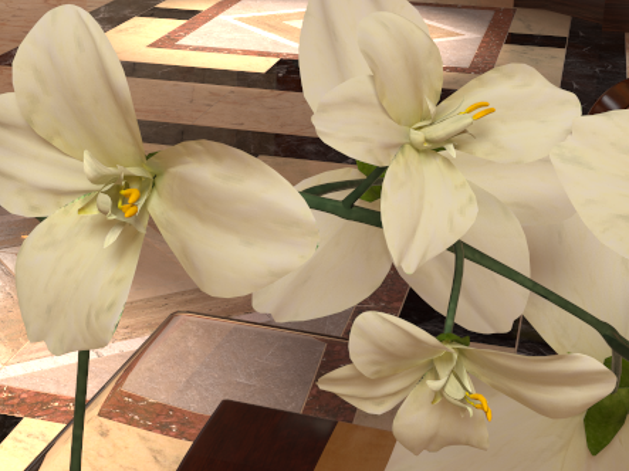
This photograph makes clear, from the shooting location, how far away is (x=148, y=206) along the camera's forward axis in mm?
323

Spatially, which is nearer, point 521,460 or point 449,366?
point 449,366

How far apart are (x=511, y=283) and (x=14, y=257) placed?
8.18ft

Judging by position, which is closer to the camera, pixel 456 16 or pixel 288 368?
pixel 288 368

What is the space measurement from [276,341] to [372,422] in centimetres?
19

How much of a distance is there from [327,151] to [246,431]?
2523mm

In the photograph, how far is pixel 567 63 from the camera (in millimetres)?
4878

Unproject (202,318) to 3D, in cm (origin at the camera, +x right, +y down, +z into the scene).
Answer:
(-13, 10, 147)

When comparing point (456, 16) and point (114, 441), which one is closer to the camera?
point (114, 441)

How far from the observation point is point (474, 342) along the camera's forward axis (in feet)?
8.46

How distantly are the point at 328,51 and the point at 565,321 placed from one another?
0.15 m

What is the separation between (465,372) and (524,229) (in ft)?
0.73

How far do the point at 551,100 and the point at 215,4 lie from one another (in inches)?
218

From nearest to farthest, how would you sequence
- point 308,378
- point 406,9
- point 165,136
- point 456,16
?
point 406,9
point 308,378
point 165,136
point 456,16

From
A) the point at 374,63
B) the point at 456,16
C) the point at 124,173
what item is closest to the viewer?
the point at 124,173

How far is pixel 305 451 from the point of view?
121cm

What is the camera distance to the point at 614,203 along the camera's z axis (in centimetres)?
32

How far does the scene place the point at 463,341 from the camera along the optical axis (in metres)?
0.36

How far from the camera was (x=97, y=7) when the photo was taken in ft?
18.4

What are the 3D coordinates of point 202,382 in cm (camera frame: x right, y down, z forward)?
(-12, 15, 132)

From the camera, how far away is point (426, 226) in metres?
0.34

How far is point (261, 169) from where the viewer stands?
0.29m

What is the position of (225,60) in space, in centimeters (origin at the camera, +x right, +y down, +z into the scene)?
(-34, -67, 474)
